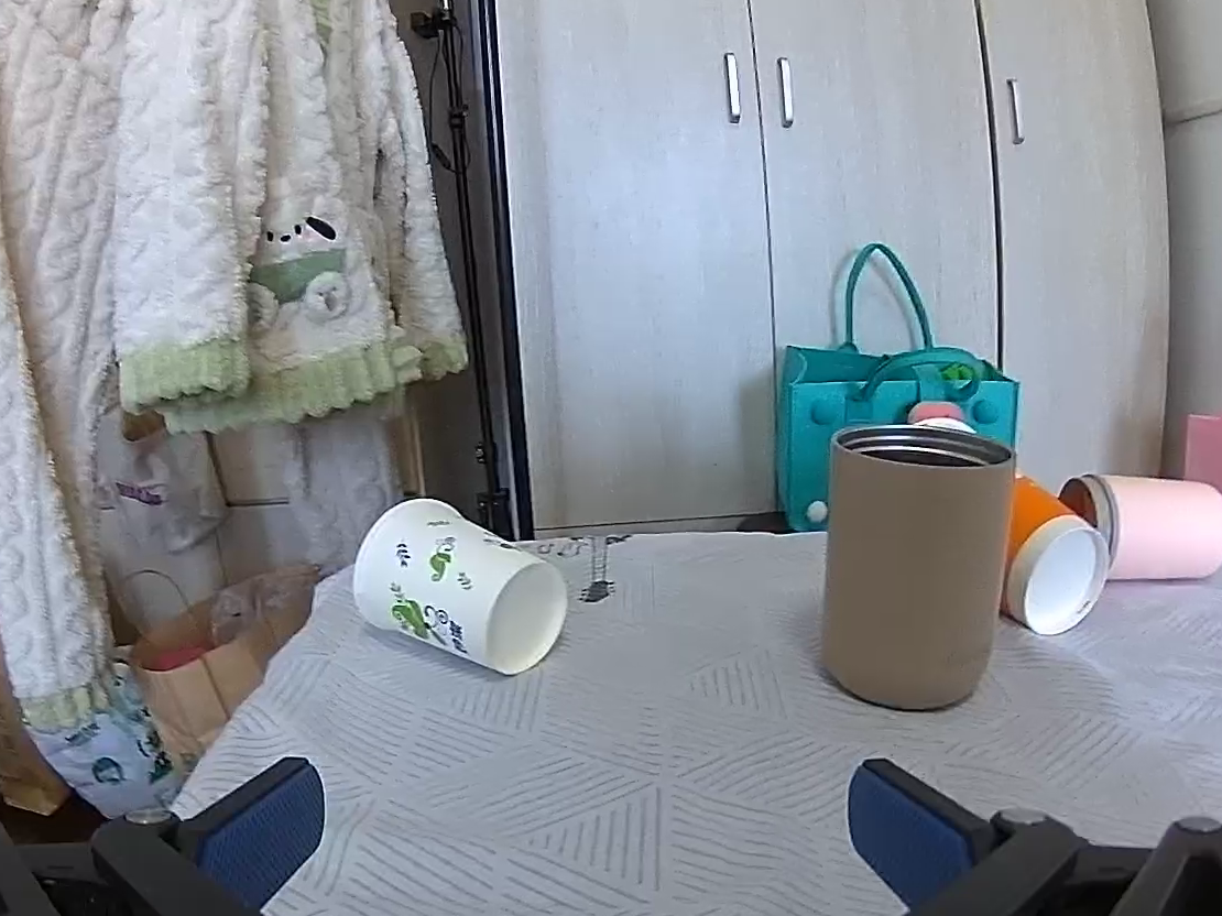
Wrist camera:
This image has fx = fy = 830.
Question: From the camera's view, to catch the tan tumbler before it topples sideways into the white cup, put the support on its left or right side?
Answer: Left.

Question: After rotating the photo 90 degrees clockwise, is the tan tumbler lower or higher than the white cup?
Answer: Lower.

